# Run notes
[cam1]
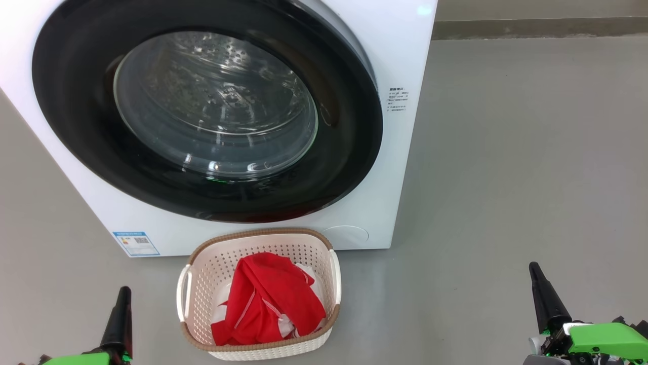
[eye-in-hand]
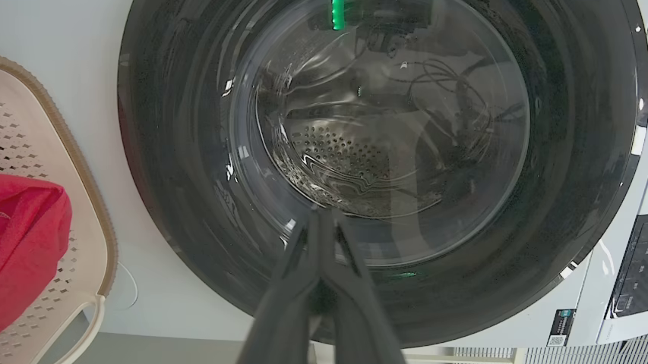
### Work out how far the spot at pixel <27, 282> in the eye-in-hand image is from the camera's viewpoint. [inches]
Approx. 12.2 inches

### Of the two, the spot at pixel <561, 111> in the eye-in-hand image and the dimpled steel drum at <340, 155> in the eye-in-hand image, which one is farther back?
The dimpled steel drum at <340, 155> in the eye-in-hand image

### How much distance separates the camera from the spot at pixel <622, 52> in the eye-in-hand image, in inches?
Approx. 10.1 inches

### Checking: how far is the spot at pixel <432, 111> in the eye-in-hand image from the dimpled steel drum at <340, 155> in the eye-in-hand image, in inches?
Approx. 4.0 inches

